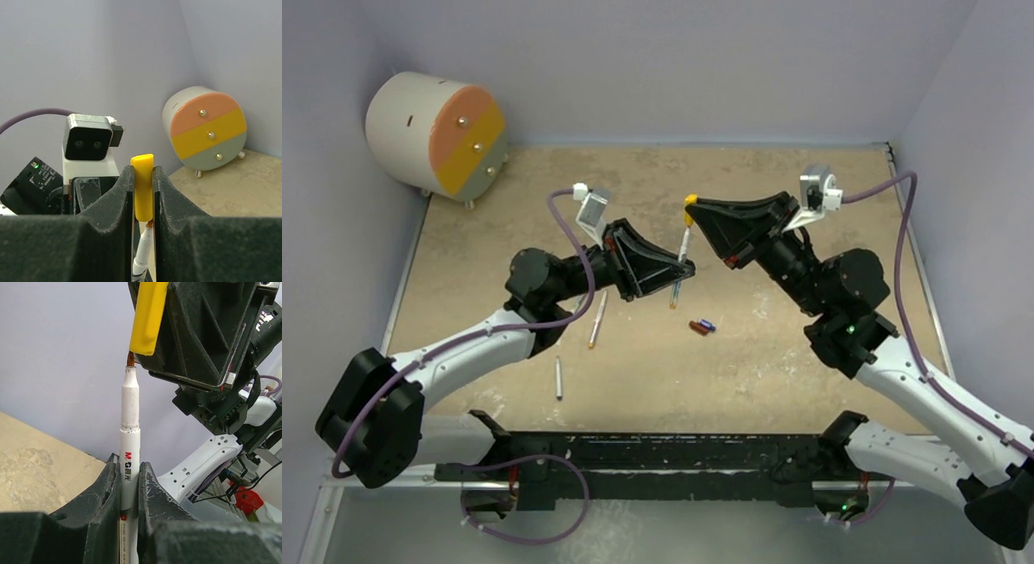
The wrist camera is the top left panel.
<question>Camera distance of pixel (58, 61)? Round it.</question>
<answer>71 cm</answer>
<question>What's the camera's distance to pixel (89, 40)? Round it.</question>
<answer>73 cm</answer>
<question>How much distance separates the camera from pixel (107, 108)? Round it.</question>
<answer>80 cm</answer>
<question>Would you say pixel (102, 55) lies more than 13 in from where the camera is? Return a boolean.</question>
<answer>True</answer>
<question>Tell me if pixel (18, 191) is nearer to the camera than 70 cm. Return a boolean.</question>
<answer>True</answer>
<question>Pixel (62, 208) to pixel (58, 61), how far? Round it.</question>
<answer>56 cm</answer>
